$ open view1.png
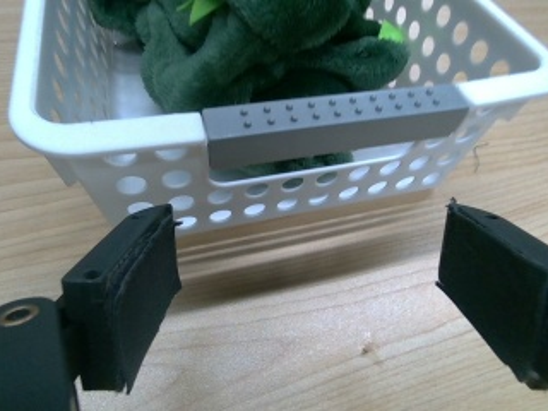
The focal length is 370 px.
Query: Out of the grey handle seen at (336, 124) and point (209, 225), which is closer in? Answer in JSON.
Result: {"result": "grey handle seen at (336, 124)"}
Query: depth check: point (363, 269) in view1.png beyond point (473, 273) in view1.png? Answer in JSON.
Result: {"result": true}
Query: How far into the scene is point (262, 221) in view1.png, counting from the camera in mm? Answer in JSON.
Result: {"result_mm": 171}
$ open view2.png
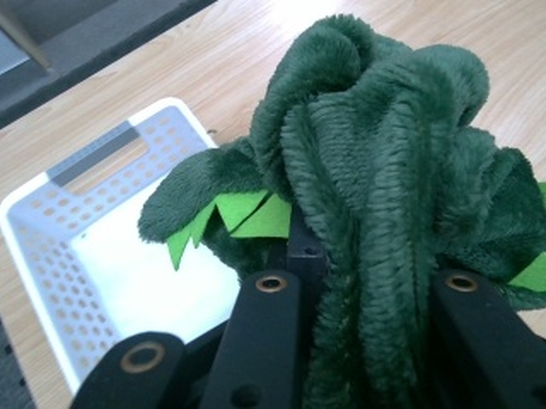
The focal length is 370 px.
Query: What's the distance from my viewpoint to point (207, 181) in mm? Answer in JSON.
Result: {"result_mm": 104}
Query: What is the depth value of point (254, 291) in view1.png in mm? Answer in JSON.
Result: {"result_mm": 151}
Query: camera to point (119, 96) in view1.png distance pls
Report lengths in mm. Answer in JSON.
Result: {"result_mm": 205}
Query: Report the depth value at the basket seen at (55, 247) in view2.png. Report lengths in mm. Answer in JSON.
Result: {"result_mm": 346}
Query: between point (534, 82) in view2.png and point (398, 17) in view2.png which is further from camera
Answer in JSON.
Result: {"result": "point (398, 17) in view2.png"}
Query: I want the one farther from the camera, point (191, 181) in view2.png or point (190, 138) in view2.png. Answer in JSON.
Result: {"result": "point (190, 138) in view2.png"}
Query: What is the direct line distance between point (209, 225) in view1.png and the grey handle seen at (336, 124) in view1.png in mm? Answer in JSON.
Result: {"result_mm": 75}
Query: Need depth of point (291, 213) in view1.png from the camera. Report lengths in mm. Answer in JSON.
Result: {"result_mm": 166}
